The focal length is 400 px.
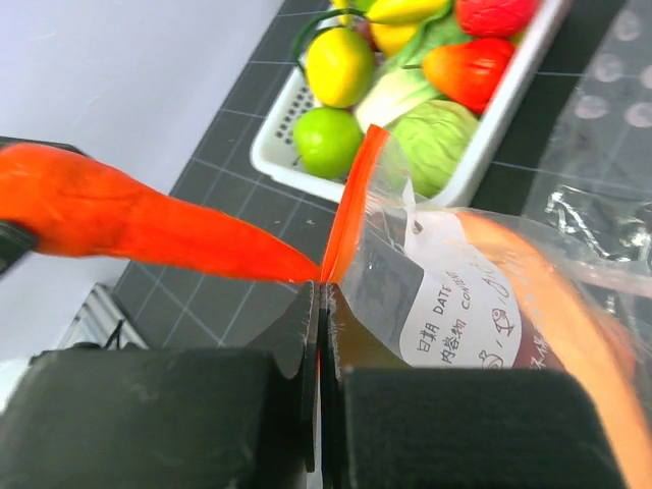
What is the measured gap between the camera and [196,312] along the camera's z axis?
57.4 centimetres

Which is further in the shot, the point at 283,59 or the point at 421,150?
the point at 283,59

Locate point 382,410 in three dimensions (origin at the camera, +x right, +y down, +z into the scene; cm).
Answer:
(0.4, 1.3, 3.2)

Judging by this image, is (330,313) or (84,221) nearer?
(330,313)

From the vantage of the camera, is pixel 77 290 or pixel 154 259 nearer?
pixel 154 259

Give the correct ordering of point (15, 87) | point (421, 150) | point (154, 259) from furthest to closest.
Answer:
point (15, 87) > point (421, 150) > point (154, 259)

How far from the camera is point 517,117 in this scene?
0.41 m

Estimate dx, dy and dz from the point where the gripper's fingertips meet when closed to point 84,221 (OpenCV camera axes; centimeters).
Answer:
(-9.1, -2.7, 0.3)

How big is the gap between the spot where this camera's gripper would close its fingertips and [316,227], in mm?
357

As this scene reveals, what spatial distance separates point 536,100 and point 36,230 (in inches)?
17.02

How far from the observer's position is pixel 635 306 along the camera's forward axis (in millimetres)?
293

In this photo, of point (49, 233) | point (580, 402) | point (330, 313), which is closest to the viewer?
point (580, 402)

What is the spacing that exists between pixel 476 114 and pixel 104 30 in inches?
24.23

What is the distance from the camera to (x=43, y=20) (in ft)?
1.93

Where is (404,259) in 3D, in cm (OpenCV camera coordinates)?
(3.4, 0.7, 17.5)

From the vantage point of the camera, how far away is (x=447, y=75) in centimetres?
34.7

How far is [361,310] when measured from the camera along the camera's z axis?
0.503 feet

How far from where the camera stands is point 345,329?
0.317 ft

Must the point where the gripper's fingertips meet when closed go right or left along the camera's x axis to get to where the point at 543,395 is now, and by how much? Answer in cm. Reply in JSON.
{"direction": "right", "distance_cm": 2.1}

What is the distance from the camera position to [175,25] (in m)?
0.71

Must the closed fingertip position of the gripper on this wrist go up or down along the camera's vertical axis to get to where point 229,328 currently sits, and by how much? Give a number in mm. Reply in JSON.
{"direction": "down", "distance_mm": 93}

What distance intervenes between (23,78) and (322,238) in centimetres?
52.1

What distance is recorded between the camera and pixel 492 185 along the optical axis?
0.39m

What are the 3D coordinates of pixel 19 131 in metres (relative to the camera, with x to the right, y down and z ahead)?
(-0.476, -0.174, 0.610)

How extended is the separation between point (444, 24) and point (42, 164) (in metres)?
0.36

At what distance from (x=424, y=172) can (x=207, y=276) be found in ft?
1.24

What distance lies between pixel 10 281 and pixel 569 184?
32.66 inches
